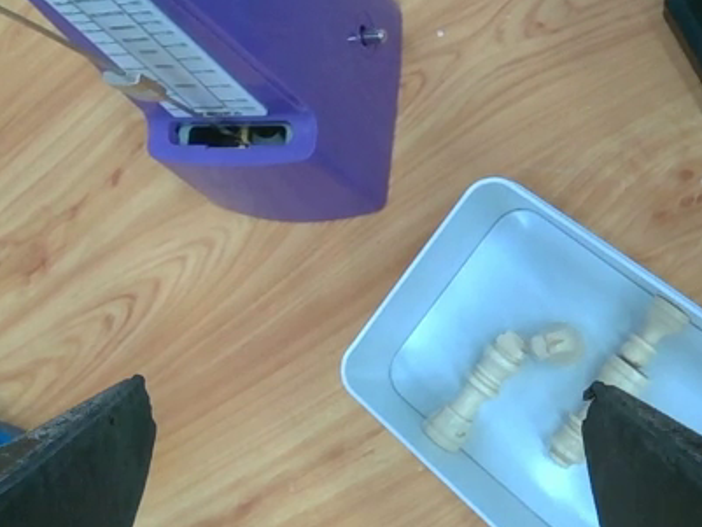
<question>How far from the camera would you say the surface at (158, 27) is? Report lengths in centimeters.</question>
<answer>about 24.6 centimeters</answer>
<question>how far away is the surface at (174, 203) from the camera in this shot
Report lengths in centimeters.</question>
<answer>about 39.7 centimeters</answer>
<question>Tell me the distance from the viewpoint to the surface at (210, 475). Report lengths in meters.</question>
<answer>about 0.365 meters</answer>
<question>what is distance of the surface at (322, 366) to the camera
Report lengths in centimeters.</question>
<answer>about 35.1 centimeters</answer>
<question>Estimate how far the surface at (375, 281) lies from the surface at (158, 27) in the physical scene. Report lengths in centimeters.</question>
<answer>about 15.0 centimeters</answer>
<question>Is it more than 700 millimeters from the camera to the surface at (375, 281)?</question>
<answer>no</answer>
